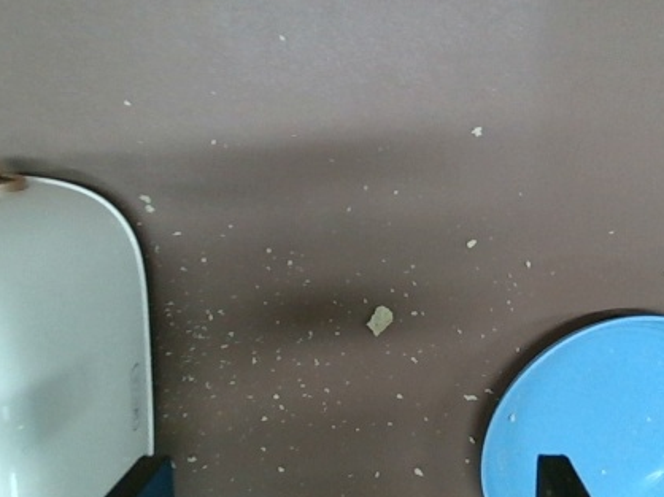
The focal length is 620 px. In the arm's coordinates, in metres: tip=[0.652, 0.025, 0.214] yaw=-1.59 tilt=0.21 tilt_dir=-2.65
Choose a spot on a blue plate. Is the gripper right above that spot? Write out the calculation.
Blue plate: pixel (650, 402)
Going straight down, the gripper lands at: (340, 241)
Error right in the image: about 0.208 m
Error up in the image: about -0.125 m
Image right, in the arm's axes = (cos(yaw), sin(yaw)) = (cos(-1.59), sin(-1.59)) = (-0.019, -1.000)
Image up, in the arm's axes = (-sin(yaw), cos(yaw)) = (1.000, -0.019)
Move = error right * image right + error up * image up = 0.208 * (-0.019, -1.000) + (-0.125) * (1.000, -0.019) = (-0.129, -0.206) m
Goal = tip + move = (0.652, 0.025) + (-0.129, -0.206) = (0.523, -0.181) m
Length of the move = sqrt((-0.129)^2 + (-0.206)^2) = 0.243 m
Lined up (within 0.02 m)? 0.243 >= 0.02, so no
